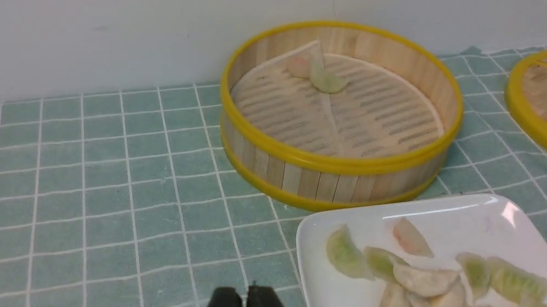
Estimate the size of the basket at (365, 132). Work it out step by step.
Actual size ≈ 25.1 cm
Edges: (221, 116), (461, 116)
Apparent size = 461 − 221 = 240 px
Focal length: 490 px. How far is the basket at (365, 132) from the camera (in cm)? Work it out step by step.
Depth = focal length × actual size ÷ apparent size = 490 × 25.1 ÷ 240 = 51.2 cm
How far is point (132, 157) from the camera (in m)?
0.553
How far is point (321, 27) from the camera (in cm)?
62.3
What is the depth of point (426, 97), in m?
0.587
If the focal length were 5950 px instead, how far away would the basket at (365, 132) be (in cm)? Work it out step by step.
Depth = focal length × actual size ÷ apparent size = 5950 × 25.1 ÷ 240 = 622.3 cm
